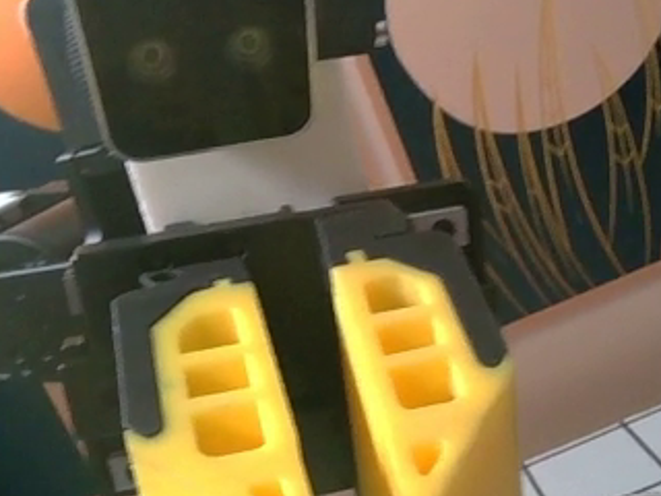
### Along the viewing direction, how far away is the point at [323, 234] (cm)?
17 centimeters

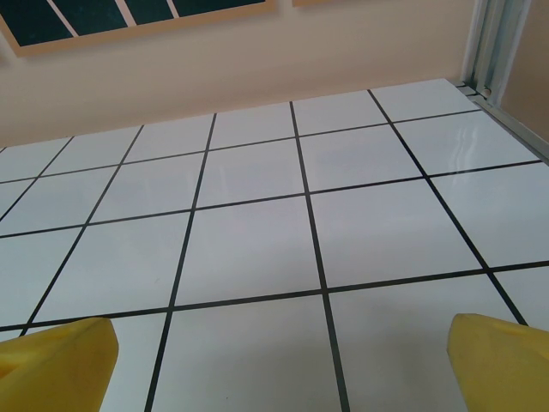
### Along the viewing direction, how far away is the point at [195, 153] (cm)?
37 centimeters

